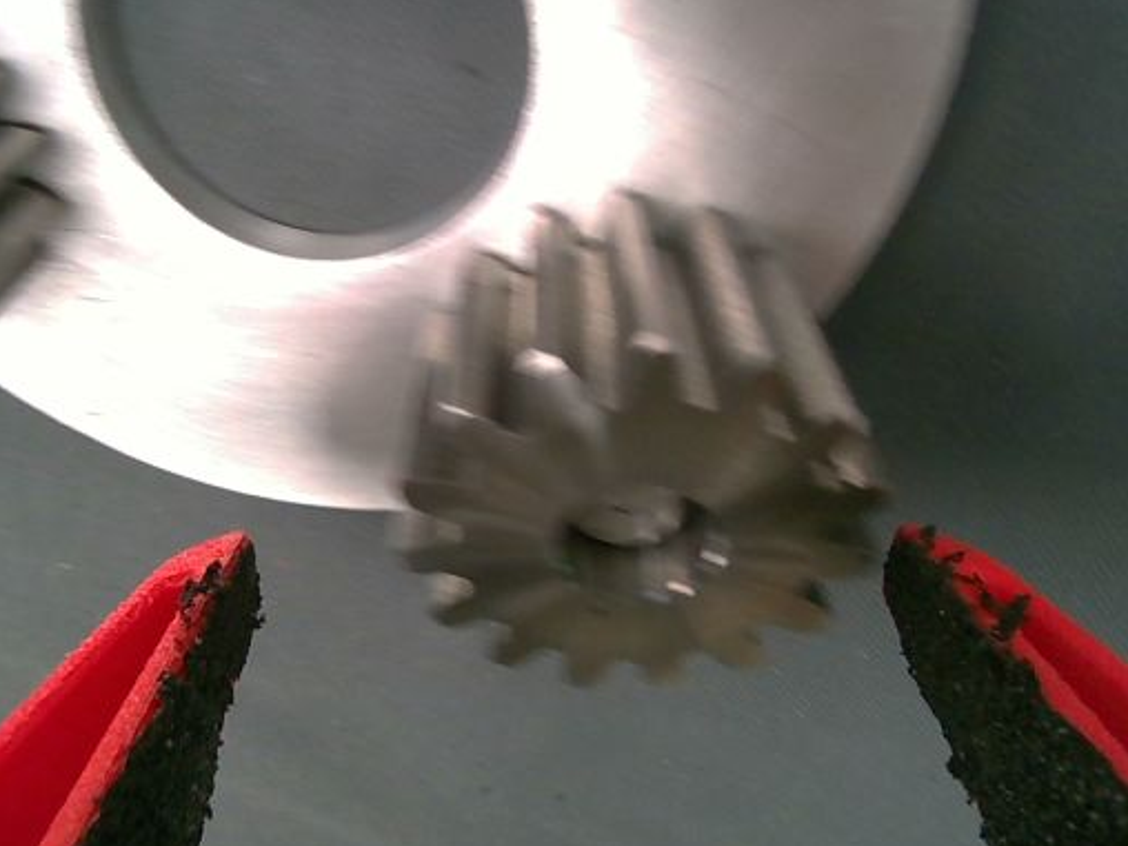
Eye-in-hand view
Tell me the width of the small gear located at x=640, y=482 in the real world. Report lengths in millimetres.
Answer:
Looks like 44 millimetres.
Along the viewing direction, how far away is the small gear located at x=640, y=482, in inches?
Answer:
3 inches or so.
